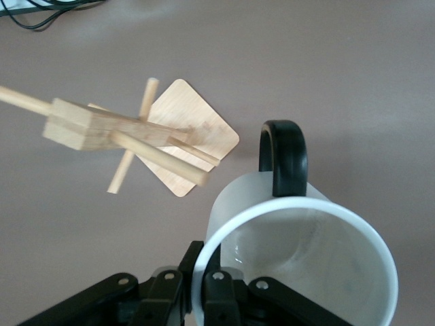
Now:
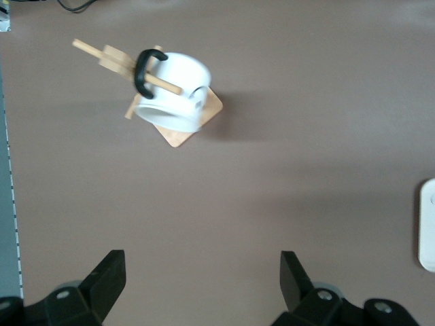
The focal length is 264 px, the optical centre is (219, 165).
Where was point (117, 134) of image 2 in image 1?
[103, 185]
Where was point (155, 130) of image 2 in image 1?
[153, 176]
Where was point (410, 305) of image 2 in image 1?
out of view
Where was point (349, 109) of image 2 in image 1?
[404, 132]
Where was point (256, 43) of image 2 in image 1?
[277, 55]
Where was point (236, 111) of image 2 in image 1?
[258, 145]
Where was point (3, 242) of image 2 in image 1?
out of view
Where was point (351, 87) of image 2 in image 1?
[406, 104]
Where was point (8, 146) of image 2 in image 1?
out of view
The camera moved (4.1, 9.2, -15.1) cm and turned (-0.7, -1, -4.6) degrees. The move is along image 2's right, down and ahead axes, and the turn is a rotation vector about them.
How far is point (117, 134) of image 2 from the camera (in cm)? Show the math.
Match in image 1: (103, 185)
Lens distortion: small
With the camera's turn undone = (103, 185) rotated by (0.7, 1, 4.6) degrees = (107, 173)
Shift in y = 173 − 134 = 39 px
Pixels from centre = 173 − 165 = 8 px
Depth = (focal length × move down − pixels from centre × move ahead) / shift = (264 × 9.2 − 8 × (-15.1)) / 39 = (2428.8 − (-120.8)) / 39 = 2549.6 / 39 = 65.4 cm
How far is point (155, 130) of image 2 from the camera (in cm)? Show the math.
Match in image 1: (153, 176)
Lens distortion: small
With the camera's turn undone = (153, 176) rotated by (0.7, 1, 4.6) degrees = (157, 168)
Shift in y = 168 − 130 = 38 px
Pixels from centre = 168 − 165 = 3 px
Depth = (focal length × move down − pixels from centre × move ahead) / shift = (264 × 9.2 − 3 × (-15.1)) / 38 = (2428.8 − (-45.3)) / 38 = 2474.1 / 38 = 65.1 cm
